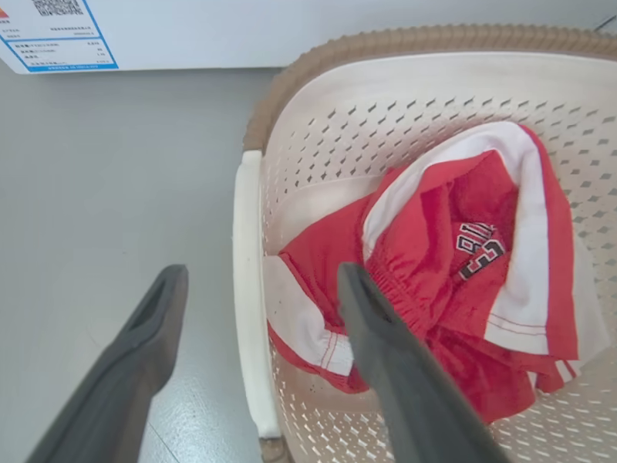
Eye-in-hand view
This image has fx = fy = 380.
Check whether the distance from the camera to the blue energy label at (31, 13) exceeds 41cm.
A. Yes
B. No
B
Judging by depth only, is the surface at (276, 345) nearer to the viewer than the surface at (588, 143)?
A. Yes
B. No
A
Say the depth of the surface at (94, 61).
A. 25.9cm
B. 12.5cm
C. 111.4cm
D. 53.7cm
A
